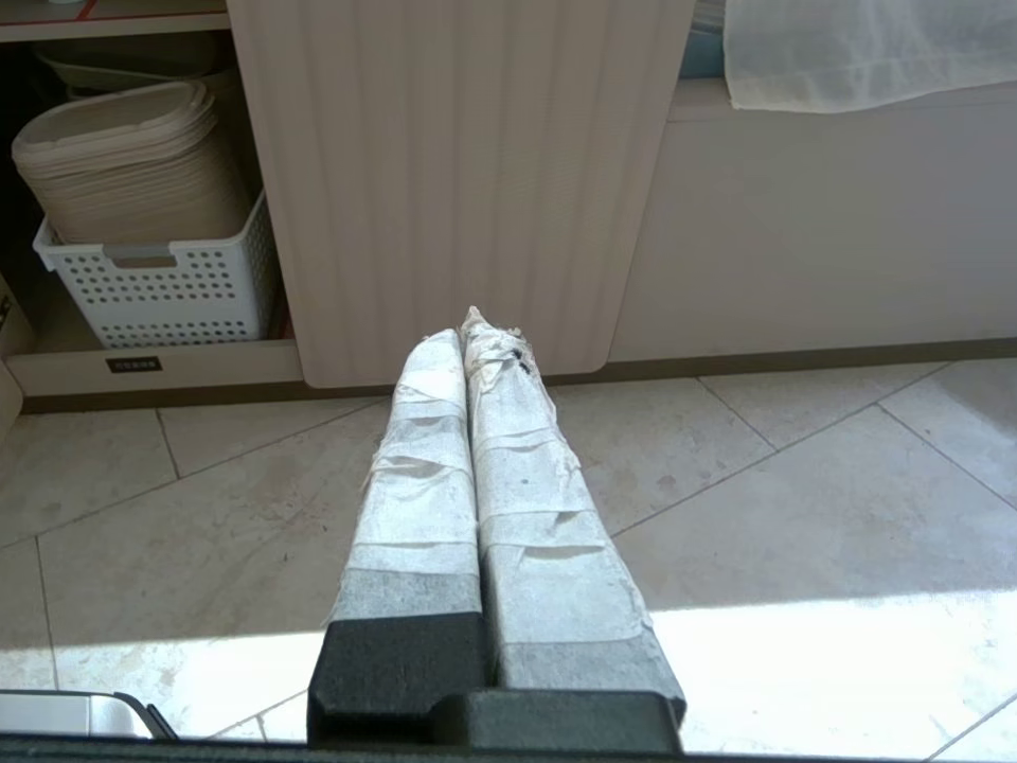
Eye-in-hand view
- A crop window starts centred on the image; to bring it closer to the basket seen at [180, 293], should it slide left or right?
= left
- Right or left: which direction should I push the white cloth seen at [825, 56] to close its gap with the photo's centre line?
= left
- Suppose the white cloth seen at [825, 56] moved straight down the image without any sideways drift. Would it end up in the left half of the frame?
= no
